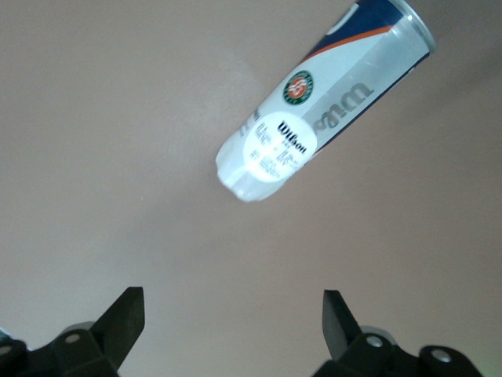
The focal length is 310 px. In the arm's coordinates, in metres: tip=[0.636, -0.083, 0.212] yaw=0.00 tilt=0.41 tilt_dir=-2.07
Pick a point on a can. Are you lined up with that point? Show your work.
Can: pixel (380, 39)
Spot straight below the gripper: (274, 187)
Offset right in the image ≈ 0.079 m
Offset up in the image ≈ 0.131 m
Image right, in the arm's axes = (cos(yaw), sin(yaw)) = (cos(0.00), sin(0.00)) = (1.000, 0.000)
Image up, in the arm's axes = (-sin(yaw), cos(yaw)) = (0.000, 1.000)
Move = offset right · image right + offset up · image up = 0.079 · (1.000, 0.000) + 0.131 · (0.000, 1.000) = (0.079, 0.131) m
Goal = tip + move = (0.636, -0.083) + (0.079, 0.131) = (0.715, 0.048) m
Distance to move = √(0.079² + 0.131²) = 0.153 m
Lined up (within 0.02 m)? 0.153 ≥ 0.02, so no
